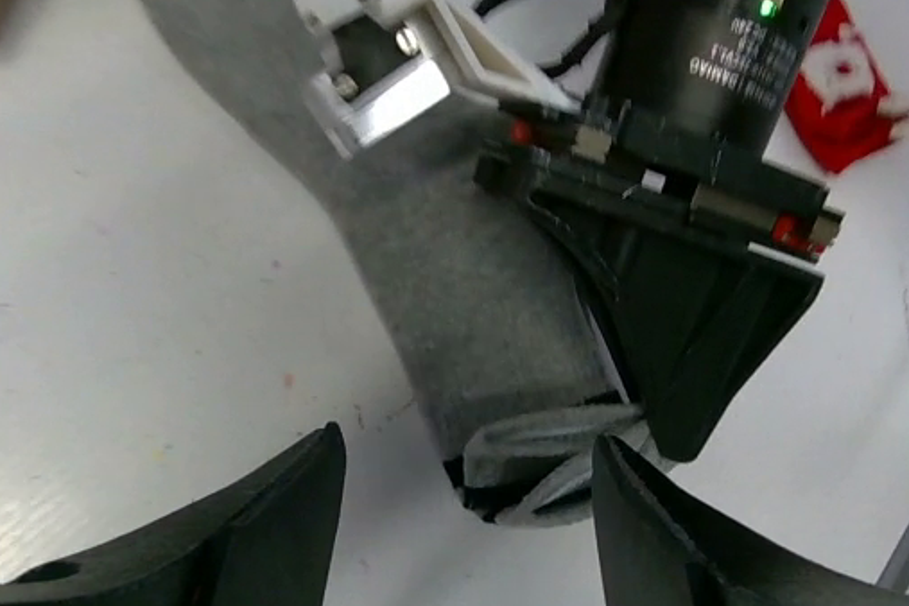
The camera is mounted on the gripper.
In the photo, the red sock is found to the right of the gripper.
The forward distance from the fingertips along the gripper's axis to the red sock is 257 mm.
